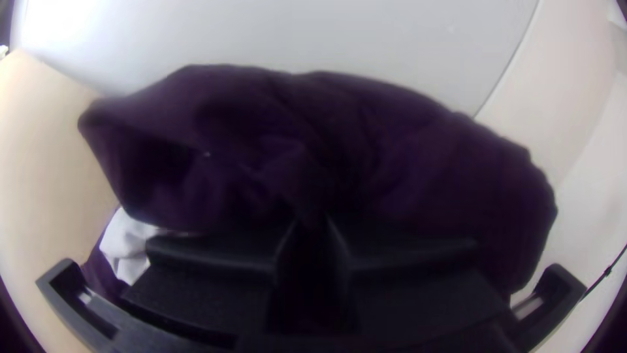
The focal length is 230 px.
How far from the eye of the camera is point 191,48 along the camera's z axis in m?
0.344

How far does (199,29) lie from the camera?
32.5 cm

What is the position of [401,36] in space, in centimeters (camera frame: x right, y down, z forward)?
(15.8, -20.5, 34.9)

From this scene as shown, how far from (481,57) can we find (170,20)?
2.094 ft

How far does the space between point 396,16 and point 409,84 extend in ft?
0.456

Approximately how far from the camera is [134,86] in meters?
0.374

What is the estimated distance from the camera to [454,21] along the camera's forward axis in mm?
320

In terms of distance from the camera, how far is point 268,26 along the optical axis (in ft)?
1.099

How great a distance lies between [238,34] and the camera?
1.112 feet

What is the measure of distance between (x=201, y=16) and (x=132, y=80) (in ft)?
0.752

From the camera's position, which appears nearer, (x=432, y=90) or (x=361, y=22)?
(x=361, y=22)

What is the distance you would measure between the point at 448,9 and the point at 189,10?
0.479 metres

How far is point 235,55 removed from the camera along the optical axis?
0.362m

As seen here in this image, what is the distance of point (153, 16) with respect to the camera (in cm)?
29.1

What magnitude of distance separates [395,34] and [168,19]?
422 mm

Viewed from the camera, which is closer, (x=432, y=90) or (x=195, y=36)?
(x=195, y=36)

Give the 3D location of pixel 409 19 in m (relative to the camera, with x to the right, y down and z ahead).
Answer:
(0.171, -0.233, 0.328)

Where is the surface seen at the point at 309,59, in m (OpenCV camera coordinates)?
(-0.007, -0.159, 0.375)

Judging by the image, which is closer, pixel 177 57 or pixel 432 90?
pixel 177 57

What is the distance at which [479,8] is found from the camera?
29.5cm

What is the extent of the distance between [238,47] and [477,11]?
1.579ft
